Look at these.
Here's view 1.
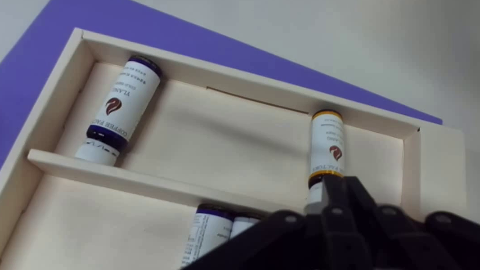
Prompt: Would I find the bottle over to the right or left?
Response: left

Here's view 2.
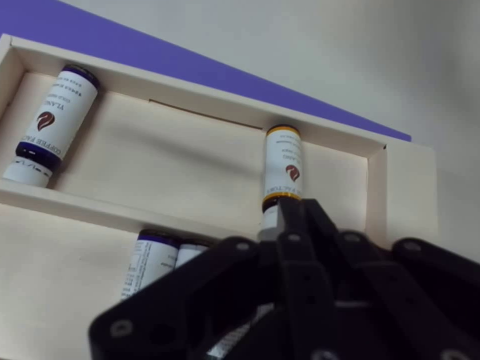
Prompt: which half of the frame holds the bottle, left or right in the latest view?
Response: left

